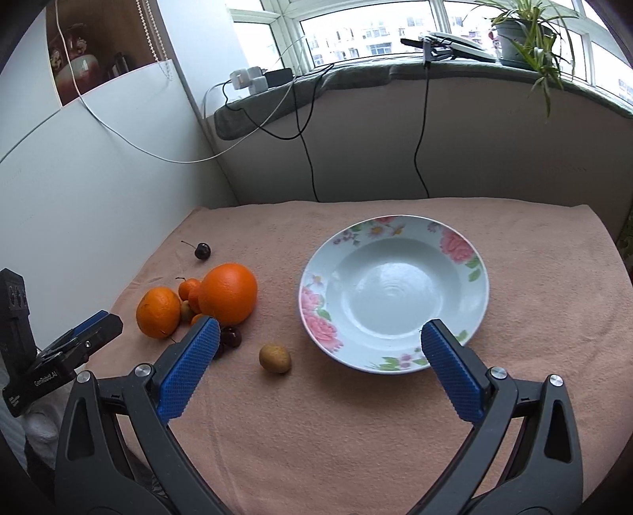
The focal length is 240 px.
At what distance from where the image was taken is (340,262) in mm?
264

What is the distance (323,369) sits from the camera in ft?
0.643

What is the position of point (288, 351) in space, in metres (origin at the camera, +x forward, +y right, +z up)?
(0.220, -0.029, -0.098)

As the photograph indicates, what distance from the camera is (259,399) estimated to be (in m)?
0.187

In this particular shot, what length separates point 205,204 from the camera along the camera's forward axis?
22.39 inches

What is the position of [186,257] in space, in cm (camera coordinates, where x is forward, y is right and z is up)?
(39.7, -24.1, -1.3)

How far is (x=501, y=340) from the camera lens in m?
0.160

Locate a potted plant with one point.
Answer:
(526, 28)

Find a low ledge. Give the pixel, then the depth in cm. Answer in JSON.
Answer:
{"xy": [395, 131], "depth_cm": 39.2}

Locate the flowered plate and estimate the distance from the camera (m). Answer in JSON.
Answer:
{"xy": [454, 241], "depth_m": 0.223}

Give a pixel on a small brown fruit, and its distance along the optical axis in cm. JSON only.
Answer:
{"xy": [274, 358], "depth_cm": 19.4}

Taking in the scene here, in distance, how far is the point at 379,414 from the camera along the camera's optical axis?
0.503 ft

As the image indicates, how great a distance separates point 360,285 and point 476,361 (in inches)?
7.22

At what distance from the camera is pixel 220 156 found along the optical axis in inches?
22.62

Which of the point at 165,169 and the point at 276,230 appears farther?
the point at 165,169

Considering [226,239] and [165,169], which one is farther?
[165,169]

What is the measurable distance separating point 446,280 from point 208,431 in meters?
0.275

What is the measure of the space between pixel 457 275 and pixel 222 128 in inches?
22.17

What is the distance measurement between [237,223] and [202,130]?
1.042 ft

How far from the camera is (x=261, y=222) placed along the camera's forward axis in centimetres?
39.8

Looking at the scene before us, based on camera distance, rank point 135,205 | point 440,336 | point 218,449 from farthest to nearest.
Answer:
point 135,205
point 218,449
point 440,336
